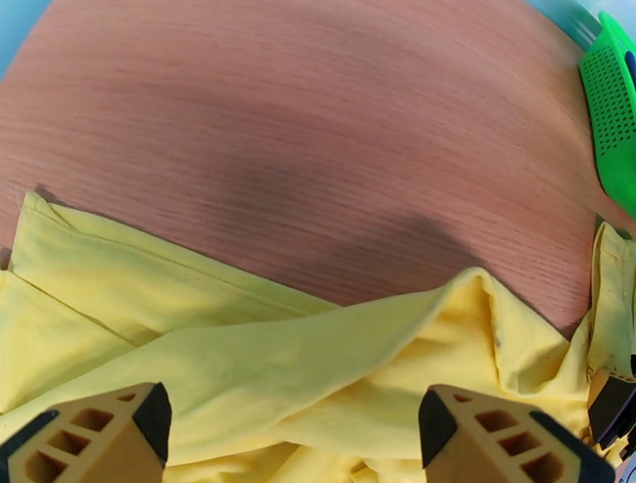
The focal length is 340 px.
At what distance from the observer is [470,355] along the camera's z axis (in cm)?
19.0

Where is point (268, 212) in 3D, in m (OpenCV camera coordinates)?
(-0.018, -0.019, 0.193)

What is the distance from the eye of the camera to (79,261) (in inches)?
7.08

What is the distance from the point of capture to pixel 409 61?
211 mm

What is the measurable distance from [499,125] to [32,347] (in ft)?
1.273

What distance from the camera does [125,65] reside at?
197mm

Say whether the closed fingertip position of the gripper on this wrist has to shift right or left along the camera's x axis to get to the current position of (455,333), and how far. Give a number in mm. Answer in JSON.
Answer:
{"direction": "right", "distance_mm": 96}

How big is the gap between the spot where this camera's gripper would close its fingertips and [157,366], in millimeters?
111

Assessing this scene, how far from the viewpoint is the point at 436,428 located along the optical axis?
79mm

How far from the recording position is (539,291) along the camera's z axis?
7.89 inches

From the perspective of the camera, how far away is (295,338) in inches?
6.82

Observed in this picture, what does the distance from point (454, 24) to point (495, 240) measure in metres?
0.194

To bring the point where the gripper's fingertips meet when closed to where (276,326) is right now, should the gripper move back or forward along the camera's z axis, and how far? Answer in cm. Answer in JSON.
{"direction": "forward", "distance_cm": 8.7}

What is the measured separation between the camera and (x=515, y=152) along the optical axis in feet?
0.690

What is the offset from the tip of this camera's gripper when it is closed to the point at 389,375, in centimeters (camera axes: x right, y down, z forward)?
(5.0, 2.7, 8.8)

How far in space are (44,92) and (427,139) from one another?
306mm

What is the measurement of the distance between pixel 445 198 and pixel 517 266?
0.077 m

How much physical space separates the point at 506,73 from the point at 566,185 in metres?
0.112

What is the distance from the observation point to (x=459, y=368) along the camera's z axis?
0.188m

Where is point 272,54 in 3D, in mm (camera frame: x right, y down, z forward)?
(-18, -132, 204)

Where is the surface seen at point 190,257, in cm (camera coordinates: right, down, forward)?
(-6.3, 0.7, 18.7)

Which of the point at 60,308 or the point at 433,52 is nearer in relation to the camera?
the point at 60,308

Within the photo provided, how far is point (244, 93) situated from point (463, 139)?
0.505 ft

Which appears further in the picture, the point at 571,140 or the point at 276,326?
the point at 571,140
